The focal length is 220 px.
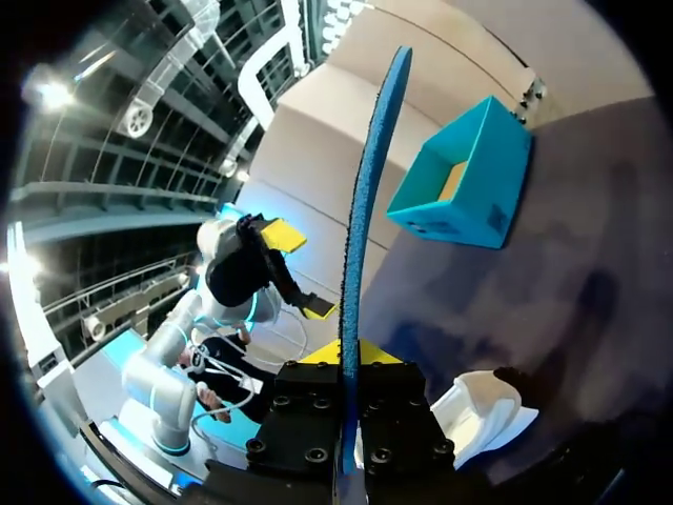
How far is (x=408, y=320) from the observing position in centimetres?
52.2

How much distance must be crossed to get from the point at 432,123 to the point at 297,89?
124.8 cm

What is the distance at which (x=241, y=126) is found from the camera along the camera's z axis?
4.997 meters

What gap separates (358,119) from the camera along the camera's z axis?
1.483 metres

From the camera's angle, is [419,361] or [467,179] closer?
[467,179]

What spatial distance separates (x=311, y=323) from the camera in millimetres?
2182

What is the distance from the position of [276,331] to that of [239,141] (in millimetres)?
5788

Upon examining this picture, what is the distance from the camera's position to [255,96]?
3.890 metres

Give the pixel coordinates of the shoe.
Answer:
(484, 416)

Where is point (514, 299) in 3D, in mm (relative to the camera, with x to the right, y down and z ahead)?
(247, 61, 264)

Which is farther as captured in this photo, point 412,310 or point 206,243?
point 412,310

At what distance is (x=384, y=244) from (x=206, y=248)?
69.18 inches

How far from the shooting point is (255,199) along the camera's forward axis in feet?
6.002

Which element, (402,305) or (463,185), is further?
(402,305)

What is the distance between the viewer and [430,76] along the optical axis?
133.0cm

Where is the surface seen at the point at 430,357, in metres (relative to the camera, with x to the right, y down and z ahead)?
(0.152, 0.188, 0.376)

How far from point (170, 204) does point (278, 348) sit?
5388mm

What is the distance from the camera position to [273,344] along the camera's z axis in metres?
2.008

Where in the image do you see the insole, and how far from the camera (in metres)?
(368, 189), 0.078 metres
